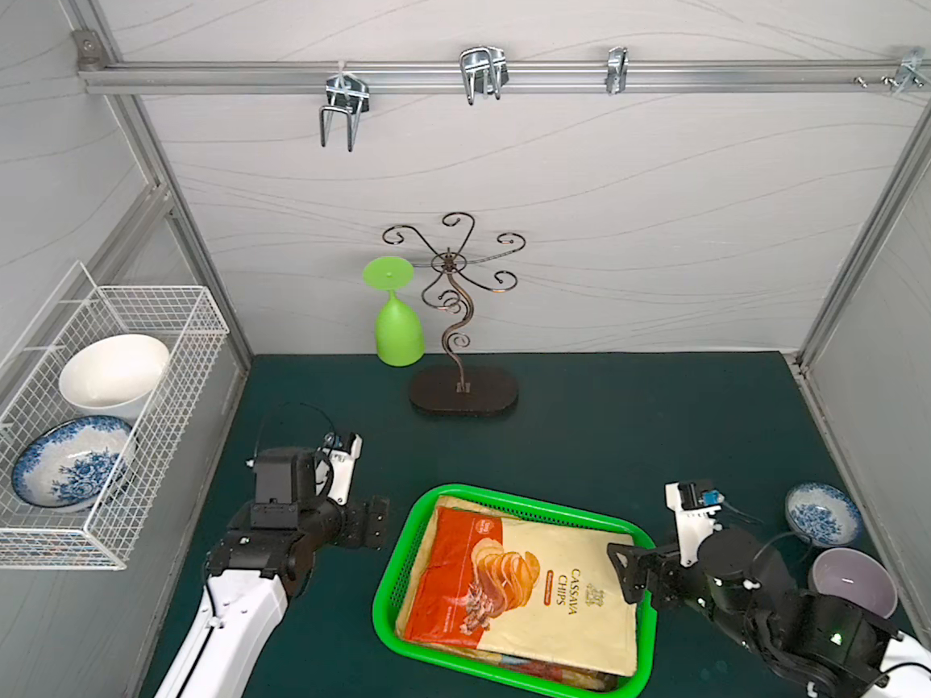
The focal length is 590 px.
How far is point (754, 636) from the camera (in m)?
0.56
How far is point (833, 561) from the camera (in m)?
0.89
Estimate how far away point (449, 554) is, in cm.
82.1
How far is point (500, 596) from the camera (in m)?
0.78
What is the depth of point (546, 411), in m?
1.17
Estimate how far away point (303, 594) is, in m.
0.68
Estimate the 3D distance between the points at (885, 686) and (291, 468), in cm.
58.0
